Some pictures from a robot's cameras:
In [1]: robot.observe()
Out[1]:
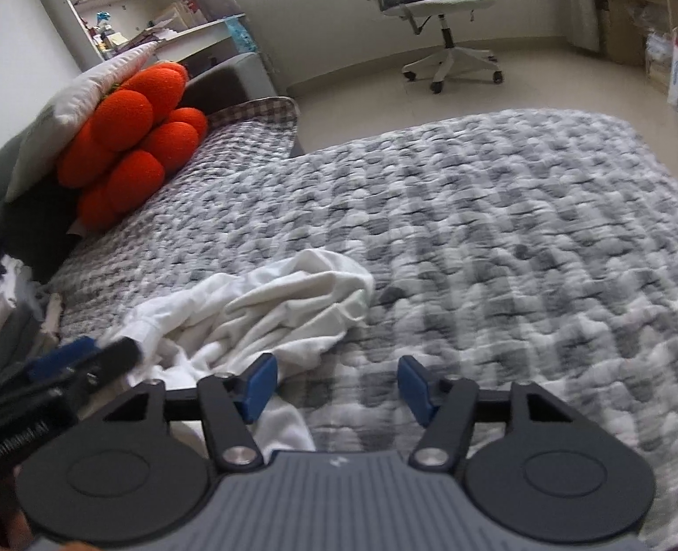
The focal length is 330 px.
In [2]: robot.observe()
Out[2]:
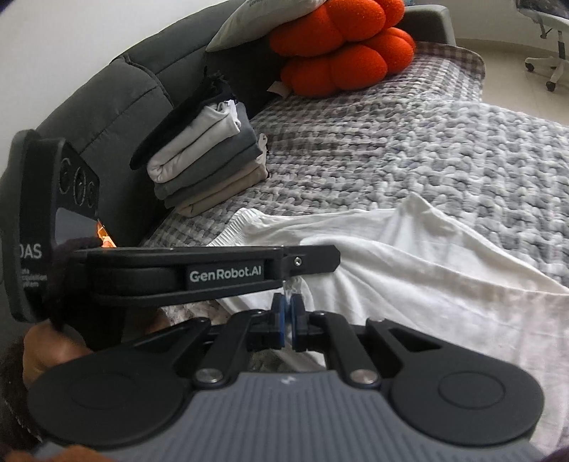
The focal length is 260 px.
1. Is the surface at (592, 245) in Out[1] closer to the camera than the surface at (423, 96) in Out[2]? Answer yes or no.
yes
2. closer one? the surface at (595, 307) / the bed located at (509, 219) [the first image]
the surface at (595, 307)
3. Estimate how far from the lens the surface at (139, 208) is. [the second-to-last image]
approximately 55.7 cm
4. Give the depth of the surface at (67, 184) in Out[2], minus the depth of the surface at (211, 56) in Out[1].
-151.6 cm
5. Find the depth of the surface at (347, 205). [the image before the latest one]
approximately 27.6 cm
